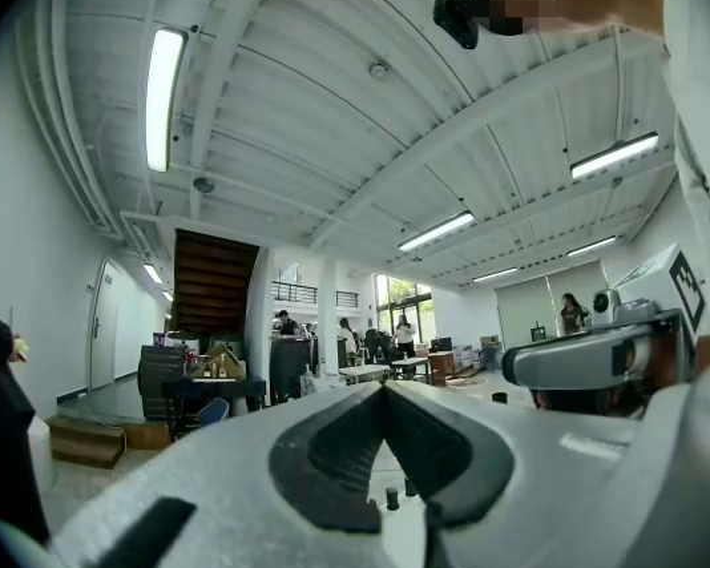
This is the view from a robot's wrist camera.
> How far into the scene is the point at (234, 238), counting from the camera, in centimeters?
267.8 centimeters.
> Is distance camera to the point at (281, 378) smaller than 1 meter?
No.
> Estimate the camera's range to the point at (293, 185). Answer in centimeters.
211.5 centimeters.
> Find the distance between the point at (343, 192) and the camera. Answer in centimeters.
227.9 centimeters.
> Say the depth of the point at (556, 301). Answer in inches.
155.5 inches.
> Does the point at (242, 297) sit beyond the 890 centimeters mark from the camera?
No.
